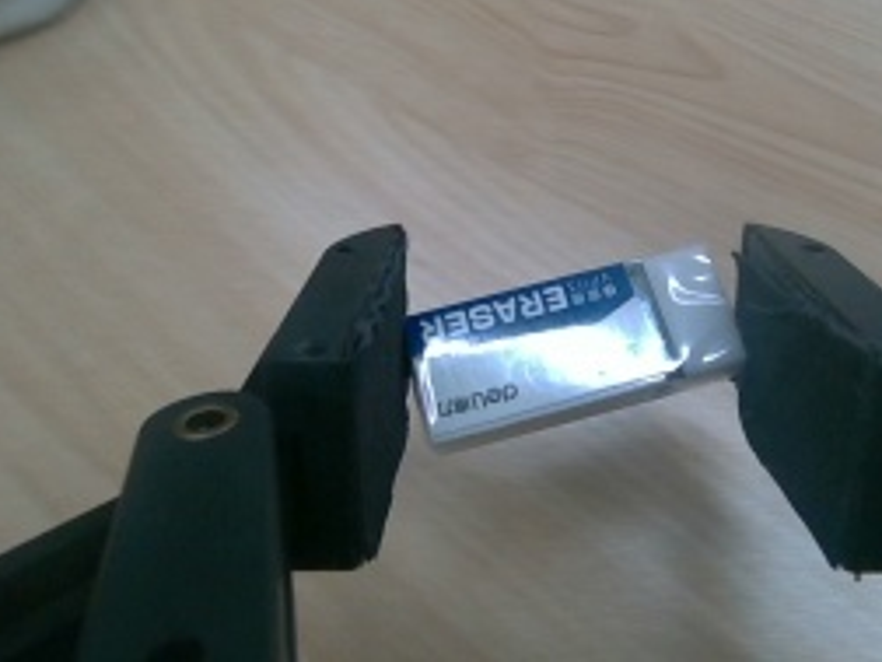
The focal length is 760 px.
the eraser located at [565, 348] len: 39 mm
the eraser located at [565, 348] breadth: 16 mm
